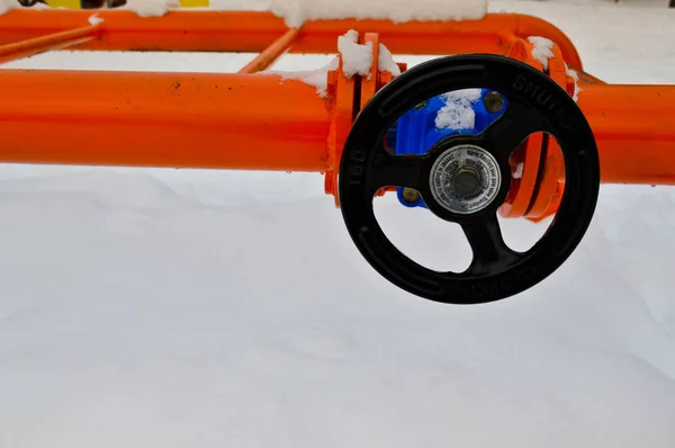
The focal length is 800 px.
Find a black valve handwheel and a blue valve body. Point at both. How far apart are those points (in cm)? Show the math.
Black valve handwheel: at (447, 185), depth ~ 46.7 cm
Blue valve body: at (449, 122), depth ~ 47.9 cm
Gap across the image ~ 3.8 cm
Depth gap = 47.9 - 46.7 = 1.2 cm
Distance = sqrt(gap across the image**2 + depth gap**2) = sqrt(3.8**2 + 1.2**2) = 4.0 cm
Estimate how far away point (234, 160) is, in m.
0.53
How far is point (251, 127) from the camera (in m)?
0.51
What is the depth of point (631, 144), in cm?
50.8
